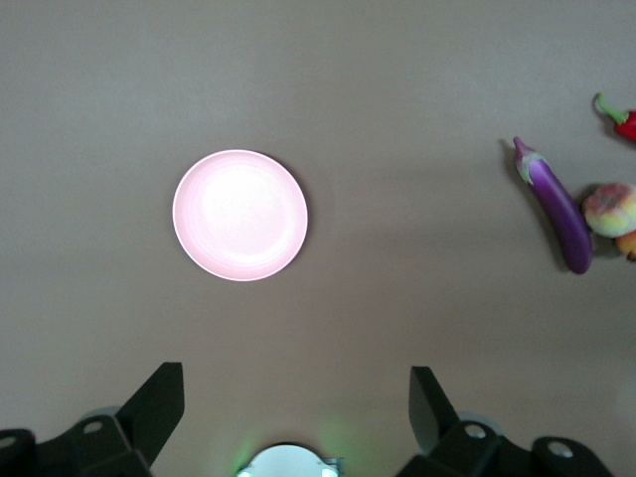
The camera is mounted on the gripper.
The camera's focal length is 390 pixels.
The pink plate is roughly 196 mm across.
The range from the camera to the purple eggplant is 575 mm.
